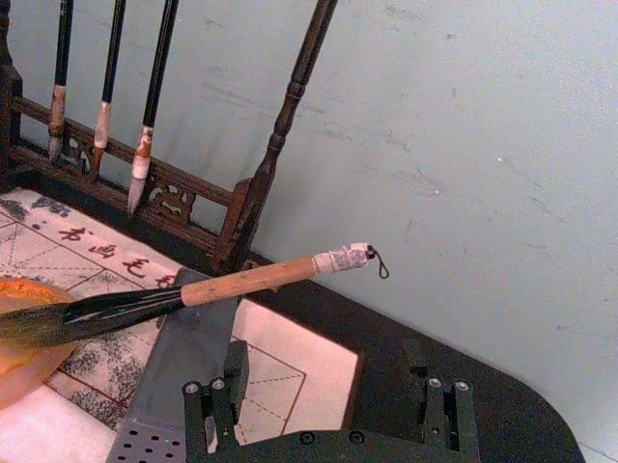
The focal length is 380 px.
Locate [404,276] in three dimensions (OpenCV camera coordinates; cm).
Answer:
(10.9, 5.0, 42.5)

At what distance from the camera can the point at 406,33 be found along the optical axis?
1.117 ft

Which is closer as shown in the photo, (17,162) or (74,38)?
(17,162)

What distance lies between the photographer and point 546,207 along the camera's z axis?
0.361 m

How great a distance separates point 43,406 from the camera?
22.1 centimetres

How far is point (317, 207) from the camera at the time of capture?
1.392 ft

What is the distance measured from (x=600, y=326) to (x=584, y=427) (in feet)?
0.443

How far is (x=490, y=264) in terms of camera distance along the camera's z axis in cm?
39.5

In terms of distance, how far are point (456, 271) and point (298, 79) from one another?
26.3 cm

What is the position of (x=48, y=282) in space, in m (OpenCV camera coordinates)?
(-0.209, 0.041, 0.305)

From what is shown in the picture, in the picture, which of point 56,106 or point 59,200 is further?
point 59,200

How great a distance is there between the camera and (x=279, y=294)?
40.1 centimetres

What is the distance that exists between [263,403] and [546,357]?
12.81 inches

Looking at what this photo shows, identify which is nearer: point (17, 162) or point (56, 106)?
point (56, 106)

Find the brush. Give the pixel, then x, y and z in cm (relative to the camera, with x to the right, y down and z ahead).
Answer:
(240, 284), at (-3.8, 3.0, 22.2)

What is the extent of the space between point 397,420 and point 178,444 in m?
0.199

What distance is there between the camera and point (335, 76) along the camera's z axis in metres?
0.370

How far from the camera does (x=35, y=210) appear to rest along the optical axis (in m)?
0.374
